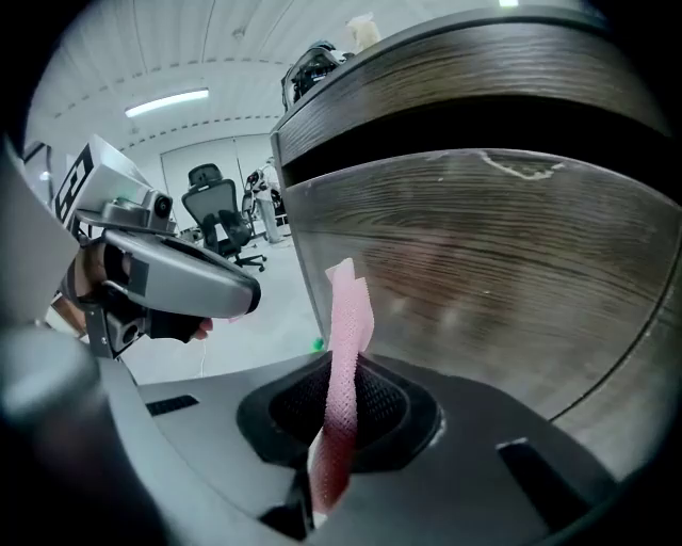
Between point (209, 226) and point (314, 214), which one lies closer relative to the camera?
point (314, 214)

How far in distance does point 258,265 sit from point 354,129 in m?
1.86

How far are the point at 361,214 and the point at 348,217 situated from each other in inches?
0.61

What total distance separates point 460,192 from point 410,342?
0.15 meters

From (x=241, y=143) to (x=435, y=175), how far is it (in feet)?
15.45

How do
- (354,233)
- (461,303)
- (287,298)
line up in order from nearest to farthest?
1. (461,303)
2. (354,233)
3. (287,298)

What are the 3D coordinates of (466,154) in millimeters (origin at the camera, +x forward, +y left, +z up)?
(65, -69, 66)

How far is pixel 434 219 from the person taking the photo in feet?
0.31

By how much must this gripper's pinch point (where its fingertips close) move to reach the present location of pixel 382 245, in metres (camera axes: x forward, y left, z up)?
(0.029, -0.041, 0.075)

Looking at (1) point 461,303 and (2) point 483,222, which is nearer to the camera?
(2) point 483,222

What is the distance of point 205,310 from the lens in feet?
0.23

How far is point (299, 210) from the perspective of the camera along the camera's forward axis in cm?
20.1

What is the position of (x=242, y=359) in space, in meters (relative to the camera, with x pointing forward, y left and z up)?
(0.717, 0.529, -0.469)

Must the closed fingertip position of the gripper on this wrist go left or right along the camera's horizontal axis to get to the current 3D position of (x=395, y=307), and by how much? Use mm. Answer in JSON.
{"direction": "right", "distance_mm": 61}

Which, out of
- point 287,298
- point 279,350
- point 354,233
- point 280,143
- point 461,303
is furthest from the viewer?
point 287,298

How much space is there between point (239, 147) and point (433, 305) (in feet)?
15.46

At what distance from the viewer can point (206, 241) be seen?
1326mm

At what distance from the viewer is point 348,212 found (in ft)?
0.48

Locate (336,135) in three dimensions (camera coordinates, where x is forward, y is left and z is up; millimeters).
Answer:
(115, 5, 117)

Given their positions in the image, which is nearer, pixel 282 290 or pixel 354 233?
pixel 354 233

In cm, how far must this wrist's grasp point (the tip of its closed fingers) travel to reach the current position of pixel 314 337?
77.9

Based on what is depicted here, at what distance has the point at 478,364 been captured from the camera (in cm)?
10.6

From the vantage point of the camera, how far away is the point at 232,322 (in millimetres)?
983

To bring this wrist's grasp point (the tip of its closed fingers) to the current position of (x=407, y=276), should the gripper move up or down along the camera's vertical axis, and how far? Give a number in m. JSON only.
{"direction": "up", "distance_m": 0.049}

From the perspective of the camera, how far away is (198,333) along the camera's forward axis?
0.324 feet

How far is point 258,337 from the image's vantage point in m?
0.85

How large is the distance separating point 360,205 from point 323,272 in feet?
0.38
